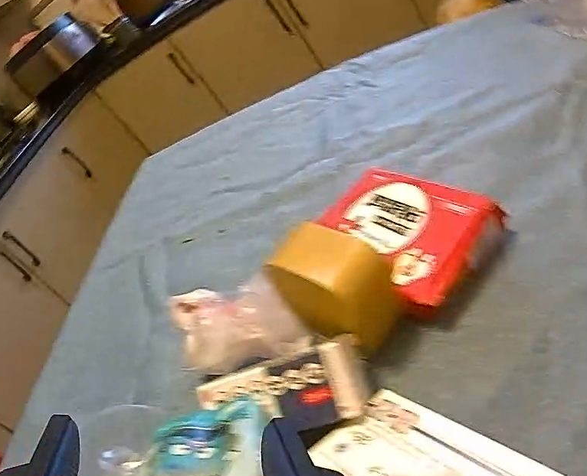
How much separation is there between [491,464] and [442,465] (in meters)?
0.02

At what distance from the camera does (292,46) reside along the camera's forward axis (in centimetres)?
140.7

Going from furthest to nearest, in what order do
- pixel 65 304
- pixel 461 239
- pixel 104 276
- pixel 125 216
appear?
pixel 65 304 > pixel 125 216 > pixel 104 276 > pixel 461 239

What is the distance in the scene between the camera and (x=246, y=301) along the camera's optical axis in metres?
0.26

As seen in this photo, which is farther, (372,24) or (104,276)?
(372,24)

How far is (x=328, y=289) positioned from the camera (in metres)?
0.21

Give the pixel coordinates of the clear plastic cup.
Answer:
(118, 466)

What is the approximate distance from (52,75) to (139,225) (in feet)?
4.24

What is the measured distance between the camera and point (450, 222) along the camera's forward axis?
0.832 feet

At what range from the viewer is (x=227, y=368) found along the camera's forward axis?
23.7cm

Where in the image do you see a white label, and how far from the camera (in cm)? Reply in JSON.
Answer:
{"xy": [391, 213], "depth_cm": 28.6}

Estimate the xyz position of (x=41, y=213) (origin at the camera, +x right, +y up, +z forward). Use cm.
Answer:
(-67.7, 8.3, 114.7)

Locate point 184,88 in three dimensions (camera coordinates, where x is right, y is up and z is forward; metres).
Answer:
(-0.348, 0.520, 1.523)

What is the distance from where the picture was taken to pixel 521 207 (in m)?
0.27

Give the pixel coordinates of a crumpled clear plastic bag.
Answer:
[229,324]

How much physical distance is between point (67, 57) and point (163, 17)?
368 mm

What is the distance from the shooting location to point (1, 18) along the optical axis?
5.705 feet

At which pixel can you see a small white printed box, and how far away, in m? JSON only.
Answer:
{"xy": [290, 386], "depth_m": 0.208}

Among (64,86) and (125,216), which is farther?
(64,86)

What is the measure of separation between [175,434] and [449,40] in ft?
1.56

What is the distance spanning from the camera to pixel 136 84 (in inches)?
59.31

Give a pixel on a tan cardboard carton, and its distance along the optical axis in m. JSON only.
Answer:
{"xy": [336, 282], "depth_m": 0.214}
